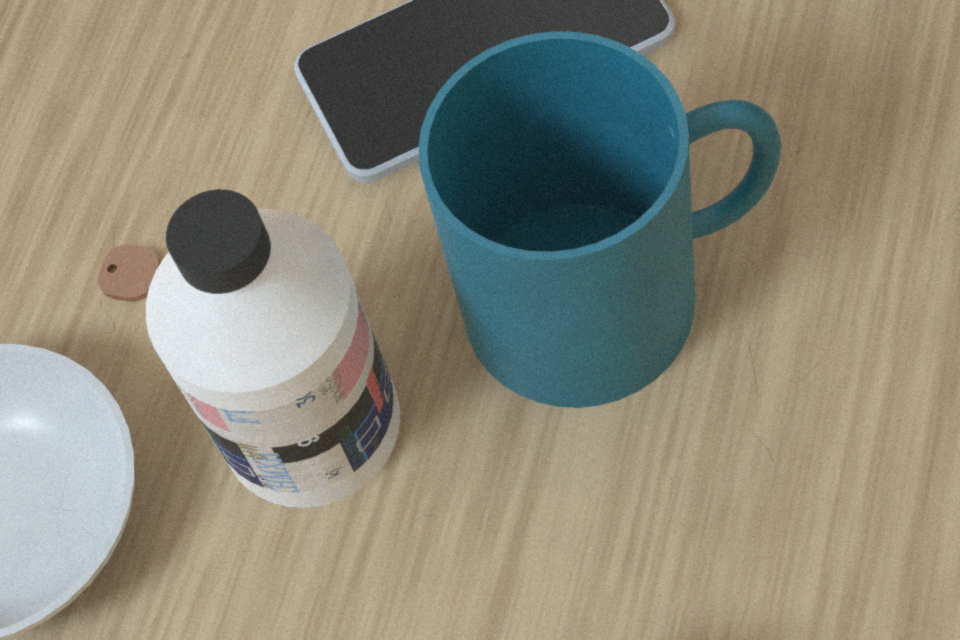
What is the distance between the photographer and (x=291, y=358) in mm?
571

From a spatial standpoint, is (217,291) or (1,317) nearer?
(217,291)

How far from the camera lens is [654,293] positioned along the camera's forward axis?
0.611 m

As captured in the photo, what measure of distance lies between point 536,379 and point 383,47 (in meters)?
0.174

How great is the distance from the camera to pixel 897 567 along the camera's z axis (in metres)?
0.622

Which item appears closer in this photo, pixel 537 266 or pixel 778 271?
pixel 537 266

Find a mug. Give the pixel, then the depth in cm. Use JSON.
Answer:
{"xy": [569, 183], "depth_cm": 68.7}

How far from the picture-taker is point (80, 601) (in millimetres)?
654

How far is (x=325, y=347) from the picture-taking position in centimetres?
57.6

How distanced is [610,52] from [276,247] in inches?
5.22

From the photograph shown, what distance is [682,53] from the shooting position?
73.2 cm

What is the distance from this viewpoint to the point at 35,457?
67.9 centimetres

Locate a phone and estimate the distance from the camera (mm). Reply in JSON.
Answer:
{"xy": [419, 52], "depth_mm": 739}

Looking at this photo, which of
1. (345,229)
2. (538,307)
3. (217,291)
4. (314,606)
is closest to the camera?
(217,291)

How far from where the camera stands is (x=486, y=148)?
64.6 cm

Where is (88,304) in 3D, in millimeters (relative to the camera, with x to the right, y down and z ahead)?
(-155, -6, 712)

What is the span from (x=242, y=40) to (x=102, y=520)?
0.731 feet

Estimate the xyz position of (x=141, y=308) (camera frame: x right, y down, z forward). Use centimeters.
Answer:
(-13.4, -0.5, 70.8)

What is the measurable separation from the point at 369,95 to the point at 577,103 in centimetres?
12.3
